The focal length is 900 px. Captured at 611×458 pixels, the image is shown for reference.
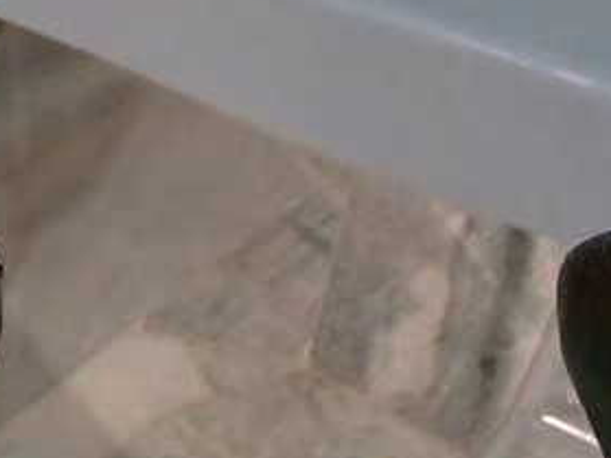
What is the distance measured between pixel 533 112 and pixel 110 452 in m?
0.83

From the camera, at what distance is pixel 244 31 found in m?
0.18

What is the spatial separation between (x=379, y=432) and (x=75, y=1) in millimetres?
781

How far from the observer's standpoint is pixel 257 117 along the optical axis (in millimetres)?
193

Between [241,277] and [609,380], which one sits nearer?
[609,380]

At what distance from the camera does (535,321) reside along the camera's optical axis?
3.335 ft

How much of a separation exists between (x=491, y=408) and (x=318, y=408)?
0.18 meters

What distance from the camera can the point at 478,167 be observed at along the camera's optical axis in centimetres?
17.0

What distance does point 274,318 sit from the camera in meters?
1.02

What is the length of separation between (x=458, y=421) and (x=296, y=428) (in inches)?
6.53

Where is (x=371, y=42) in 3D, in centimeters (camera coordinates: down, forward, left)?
(-3.4, 16.6, -1.2)

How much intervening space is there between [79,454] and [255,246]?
322mm

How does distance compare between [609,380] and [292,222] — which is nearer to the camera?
[609,380]

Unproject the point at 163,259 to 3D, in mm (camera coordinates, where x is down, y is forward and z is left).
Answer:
(38, 1073, 173)

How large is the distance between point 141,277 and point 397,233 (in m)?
0.31

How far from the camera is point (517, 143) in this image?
0.16 m

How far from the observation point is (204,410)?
94.3cm

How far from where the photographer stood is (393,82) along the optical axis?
16.9 centimetres

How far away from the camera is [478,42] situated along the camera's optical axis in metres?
0.16

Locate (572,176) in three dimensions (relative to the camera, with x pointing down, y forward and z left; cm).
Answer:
(-0.9, 16.0, -4.6)
